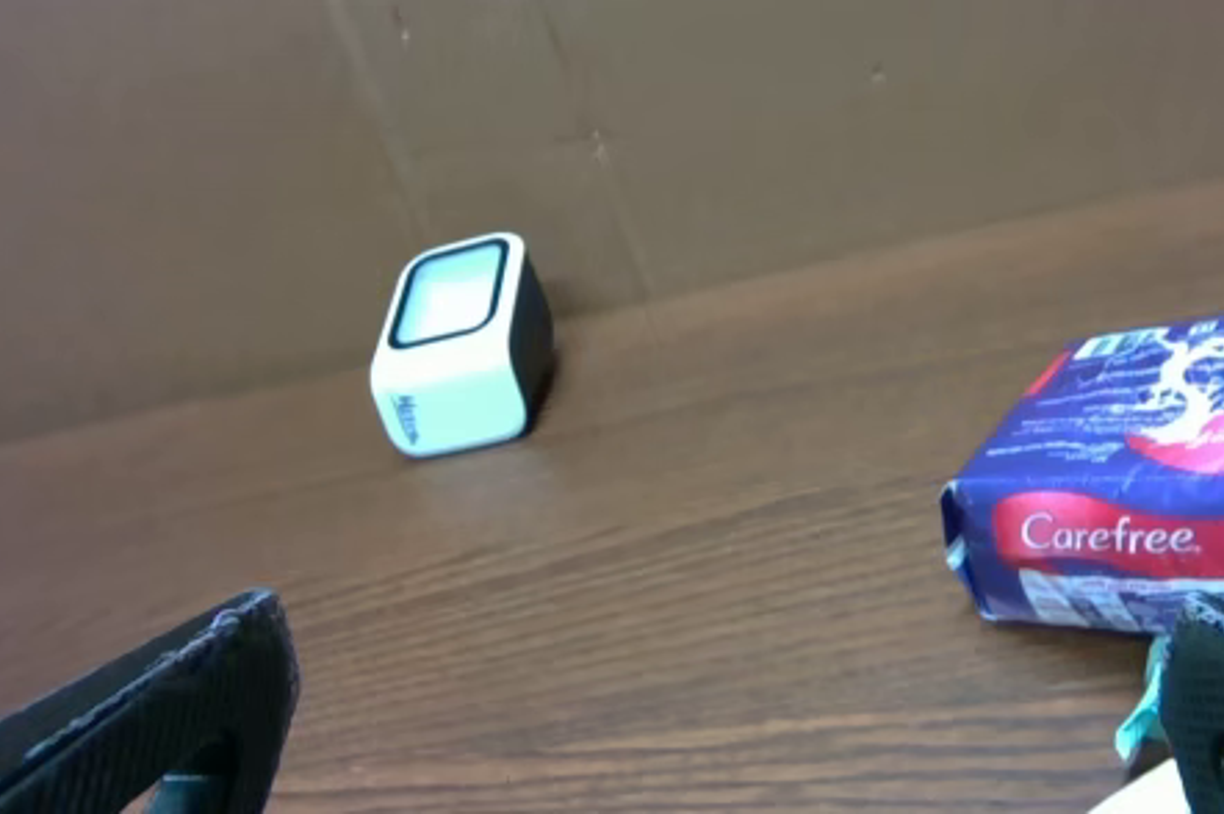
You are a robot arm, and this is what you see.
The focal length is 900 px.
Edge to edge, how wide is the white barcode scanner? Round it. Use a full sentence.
A gripper closing on the white barcode scanner needs an opening of about 11 cm.

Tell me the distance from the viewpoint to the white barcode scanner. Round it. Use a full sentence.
From the lens, the white barcode scanner is about 52 cm away.

